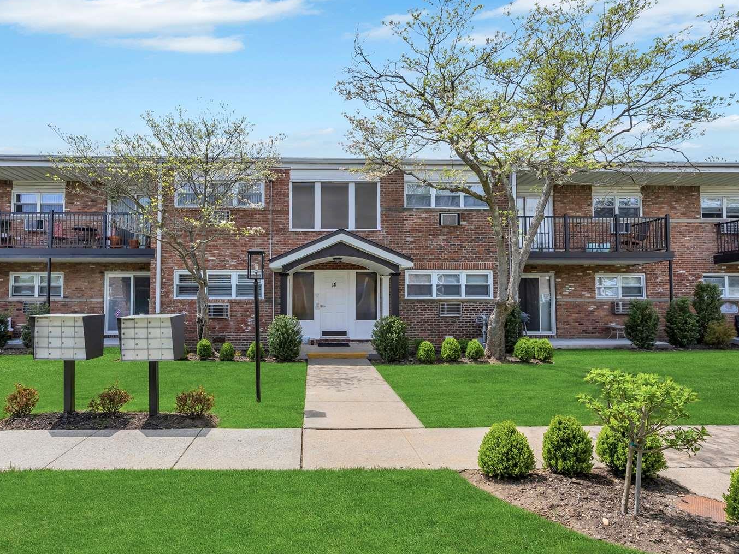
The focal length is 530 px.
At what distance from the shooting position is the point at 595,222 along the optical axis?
19.4m

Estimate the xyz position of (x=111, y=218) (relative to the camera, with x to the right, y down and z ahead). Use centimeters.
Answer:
(-884, -200, 1722)

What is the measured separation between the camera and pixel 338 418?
26.5 ft

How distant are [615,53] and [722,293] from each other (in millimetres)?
11029

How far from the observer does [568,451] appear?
18.5ft

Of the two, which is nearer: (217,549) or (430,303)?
(217,549)

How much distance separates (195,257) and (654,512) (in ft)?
41.4

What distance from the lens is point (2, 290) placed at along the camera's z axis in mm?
17579

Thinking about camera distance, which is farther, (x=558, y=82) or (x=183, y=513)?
(x=558, y=82)

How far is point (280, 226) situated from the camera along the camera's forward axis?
16.8m

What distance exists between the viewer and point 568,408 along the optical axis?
899 cm

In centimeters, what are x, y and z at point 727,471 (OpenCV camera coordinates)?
(382, 210, 612)

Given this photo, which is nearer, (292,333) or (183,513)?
(183,513)

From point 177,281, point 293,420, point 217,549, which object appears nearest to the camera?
point 217,549

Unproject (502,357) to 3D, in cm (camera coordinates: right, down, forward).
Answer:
(351, 217, 1459)

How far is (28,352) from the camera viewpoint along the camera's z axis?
48.8 feet

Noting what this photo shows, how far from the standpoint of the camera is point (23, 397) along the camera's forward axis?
7.51 m

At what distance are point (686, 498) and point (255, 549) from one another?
4077 millimetres

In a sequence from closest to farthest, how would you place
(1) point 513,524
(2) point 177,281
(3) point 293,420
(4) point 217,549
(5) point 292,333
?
(4) point 217,549 < (1) point 513,524 < (3) point 293,420 < (5) point 292,333 < (2) point 177,281

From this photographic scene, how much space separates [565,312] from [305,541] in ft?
56.1

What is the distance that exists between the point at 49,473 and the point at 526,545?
4.70 meters

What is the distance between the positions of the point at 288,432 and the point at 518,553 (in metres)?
3.88

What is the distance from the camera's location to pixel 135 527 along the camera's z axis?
4.05 m
